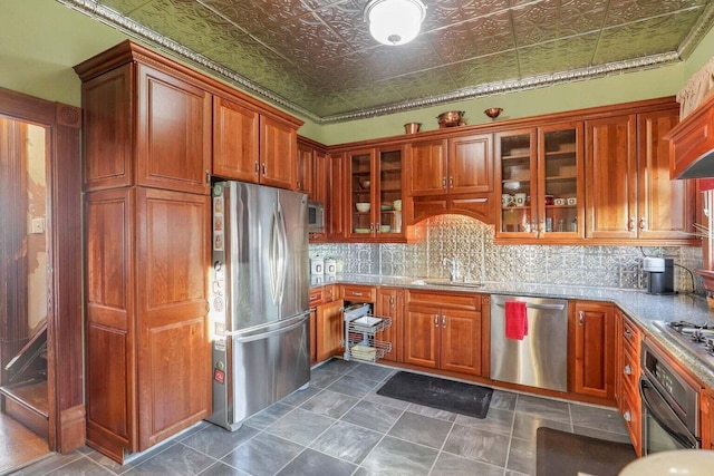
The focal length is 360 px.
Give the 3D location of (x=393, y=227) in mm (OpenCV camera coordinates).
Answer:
(393, -109, 3916)

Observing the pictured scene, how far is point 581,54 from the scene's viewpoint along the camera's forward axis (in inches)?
117

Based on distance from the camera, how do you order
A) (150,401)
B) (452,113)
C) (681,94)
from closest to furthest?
(150,401) → (681,94) → (452,113)

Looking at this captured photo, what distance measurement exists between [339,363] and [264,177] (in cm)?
209

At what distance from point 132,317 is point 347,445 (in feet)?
5.04

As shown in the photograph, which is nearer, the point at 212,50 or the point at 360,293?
the point at 212,50

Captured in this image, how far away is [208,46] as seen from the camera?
2.85 meters

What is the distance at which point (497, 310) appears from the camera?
3.08m

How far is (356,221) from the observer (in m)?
4.11

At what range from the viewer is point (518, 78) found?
3443mm

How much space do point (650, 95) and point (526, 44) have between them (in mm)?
1266

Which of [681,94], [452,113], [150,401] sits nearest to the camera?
[150,401]

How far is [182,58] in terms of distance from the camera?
9.60ft

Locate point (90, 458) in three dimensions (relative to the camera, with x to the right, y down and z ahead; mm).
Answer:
(-1611, 1338, 2186)

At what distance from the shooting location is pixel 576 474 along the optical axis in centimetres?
204

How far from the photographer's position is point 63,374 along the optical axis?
7.31ft

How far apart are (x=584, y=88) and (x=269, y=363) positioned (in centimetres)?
364

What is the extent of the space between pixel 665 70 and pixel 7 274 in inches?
220

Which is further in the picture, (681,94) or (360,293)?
(360,293)

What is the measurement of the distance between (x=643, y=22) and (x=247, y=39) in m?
2.83

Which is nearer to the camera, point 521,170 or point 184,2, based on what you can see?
point 184,2

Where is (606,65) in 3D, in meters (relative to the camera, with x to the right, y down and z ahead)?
(2.17, -1.51, 3.15)

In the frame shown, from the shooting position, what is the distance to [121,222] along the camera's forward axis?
2.13 metres
